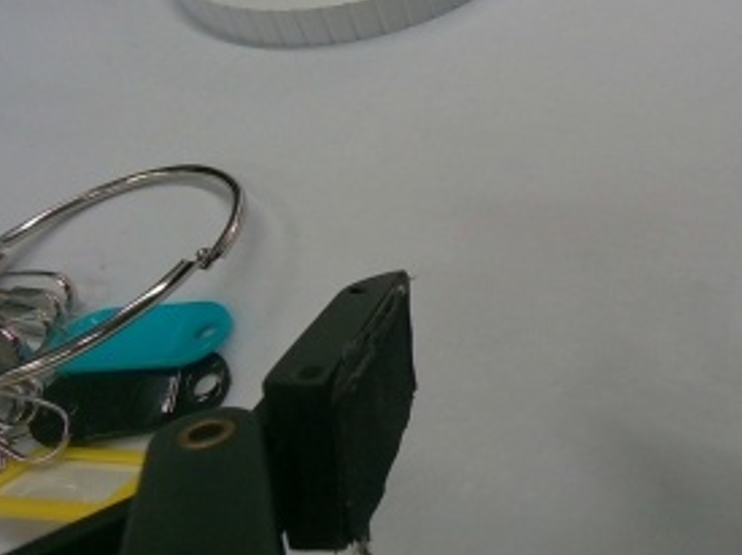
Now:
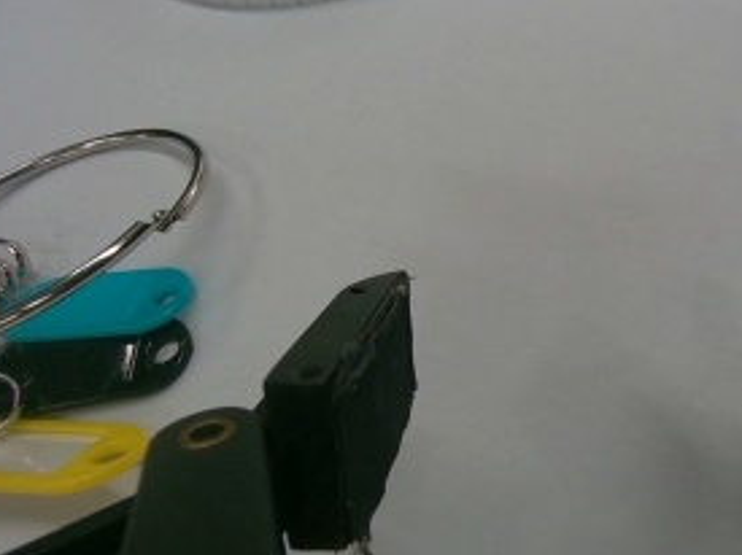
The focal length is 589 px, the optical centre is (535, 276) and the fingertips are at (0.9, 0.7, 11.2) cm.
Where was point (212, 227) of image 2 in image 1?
[249, 261]
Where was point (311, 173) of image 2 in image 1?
[343, 209]
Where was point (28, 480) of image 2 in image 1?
[72, 508]
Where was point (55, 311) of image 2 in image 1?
[105, 346]
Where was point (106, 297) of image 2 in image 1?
[150, 331]
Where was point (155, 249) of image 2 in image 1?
[197, 285]
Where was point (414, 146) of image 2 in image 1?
[439, 179]
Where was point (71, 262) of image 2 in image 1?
[115, 295]
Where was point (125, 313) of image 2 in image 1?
[167, 346]
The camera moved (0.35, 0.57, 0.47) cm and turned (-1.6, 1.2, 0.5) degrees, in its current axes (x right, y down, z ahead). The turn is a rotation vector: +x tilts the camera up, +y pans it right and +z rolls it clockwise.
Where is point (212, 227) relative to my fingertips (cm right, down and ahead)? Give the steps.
Same point in image 1: (249, 261)
Lens distortion: small
With the camera's turn undone = (249, 261) rotated by (1.6, -1.2, -0.5) degrees = (233, 247)
Disparity in x = 233 - 212 = 21 px
Pixels from centre = 233 - 535 = -302 px
Depth = (focal length * move right - pixels from centre * move ahead) / disparity = (589 * 0.35 - (-302) * 0.47) / 21 = (206.15 - (-141.94)) / 21 = 348.09 / 21 = 16.6 cm
Right of the camera = (x - centre x) * depth / focal length = (212 - 535) * 16.6 / 589 = -9.1 cm
Down from the camera = (y - centre y) * depth / focal length = (227 - 276) * 16.6 / 589 = -1.4 cm
From the fingertips = (right, down, depth) - fingertips = (-9.1, -1.4, 16.6) - (0.9, 0.7, 11.2) = (-10.0, -2.1, 5.4) cm
Between the fingers? no
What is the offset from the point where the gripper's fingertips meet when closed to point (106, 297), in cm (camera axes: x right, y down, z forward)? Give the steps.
Same point in image 1: (150, 331)
Lens distortion: small
With the camera's turn undone = (150, 331) rotated by (1.6, -1.2, -0.5) degrees = (133, 319)
Disparity in x = 133 - 106 = 27 px
Pixels from centre = 133 - 535 = -402 px
Depth = (focal length * move right - pixels from centre * move ahead) / disparity = (589 * 0.35 - (-402) * 0.47) / 27 = (206.15 - (-188.94)) / 27 = 395.09 / 27 = 14.6 cm
Right of the camera ≈ -10.8 cm
Down from the camera ≈ 0.5 cm
From the fingertips = (right, down, depth) - fingertips = (-10.8, 0.5, 14.6) - (0.9, 0.7, 11.2) = (-11.7, -0.2, 3.4) cm
Between the fingers? no
